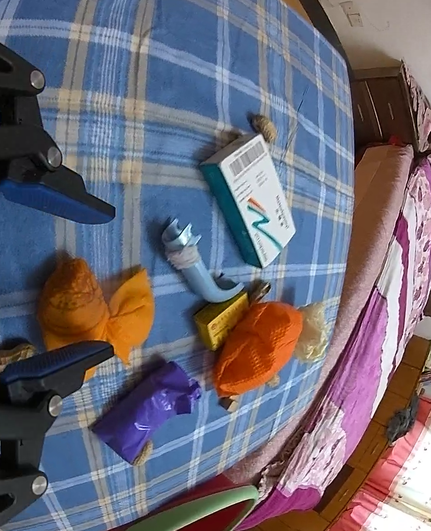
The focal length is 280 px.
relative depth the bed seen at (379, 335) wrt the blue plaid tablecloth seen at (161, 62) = 72.3 cm
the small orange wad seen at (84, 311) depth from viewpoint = 11.5 cm
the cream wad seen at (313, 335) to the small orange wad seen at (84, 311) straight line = 21.7 cm
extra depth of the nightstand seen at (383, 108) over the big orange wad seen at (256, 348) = 97.4 cm
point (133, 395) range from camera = 16.4 cm
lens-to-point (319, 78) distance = 26.3 cm
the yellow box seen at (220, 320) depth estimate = 19.2 cm
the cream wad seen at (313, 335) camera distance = 25.7 cm
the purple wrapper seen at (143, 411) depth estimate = 15.8 cm
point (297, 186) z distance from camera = 25.5 cm
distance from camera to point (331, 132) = 29.2 cm
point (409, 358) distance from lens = 258.4 cm
